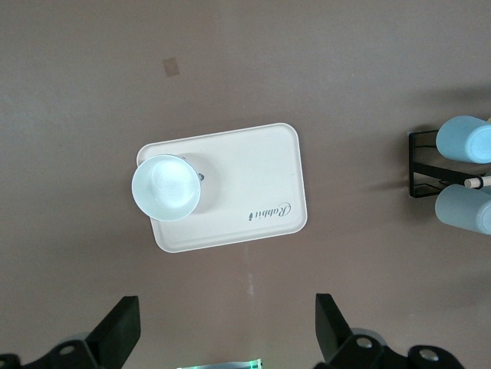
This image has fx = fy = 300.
Query: What two moves in the plane perpendicular to the gripper's axis would put the TCP in line with the light blue cup seen at (464, 137)?
Result: right 33.1 cm / up 11.2 cm
Query: how far do the fingers have to go forward to get to the light blue cup seen at (464, 137)
Result: approximately 28.3 cm
